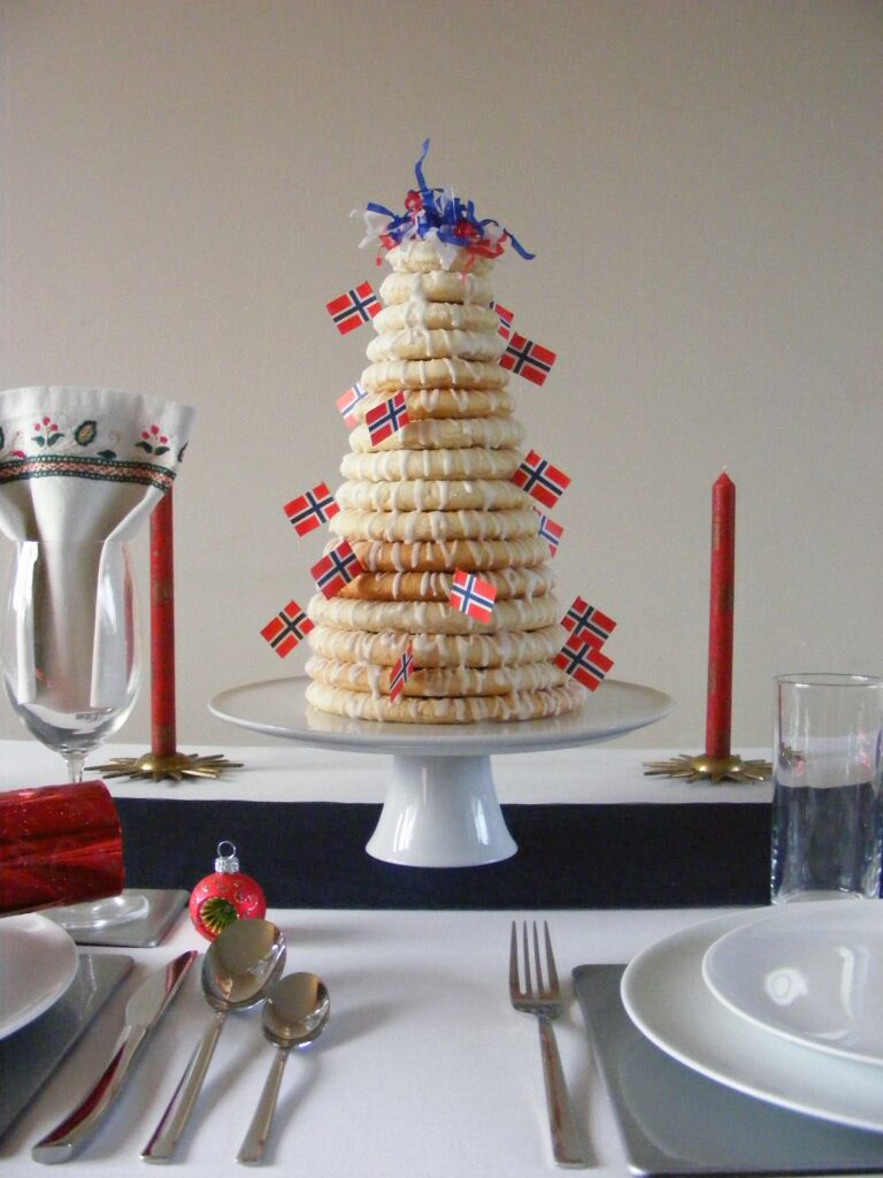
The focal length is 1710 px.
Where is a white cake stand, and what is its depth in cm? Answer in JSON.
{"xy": [438, 762], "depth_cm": 110.6}
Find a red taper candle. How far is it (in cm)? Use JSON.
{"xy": [722, 620], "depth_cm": 128.5}
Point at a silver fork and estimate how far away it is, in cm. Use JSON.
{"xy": [549, 1047], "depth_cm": 80.3}
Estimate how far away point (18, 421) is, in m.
0.980
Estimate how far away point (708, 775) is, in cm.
130.4
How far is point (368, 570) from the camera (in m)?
1.148
